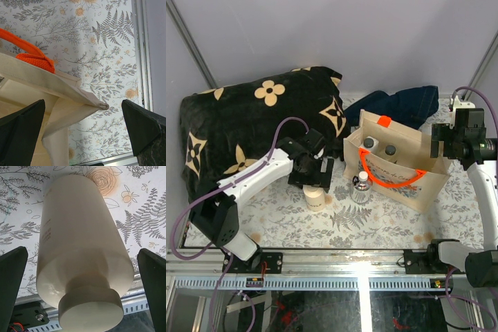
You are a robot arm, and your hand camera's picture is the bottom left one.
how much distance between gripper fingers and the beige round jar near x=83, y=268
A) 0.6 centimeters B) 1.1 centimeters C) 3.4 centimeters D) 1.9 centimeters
C
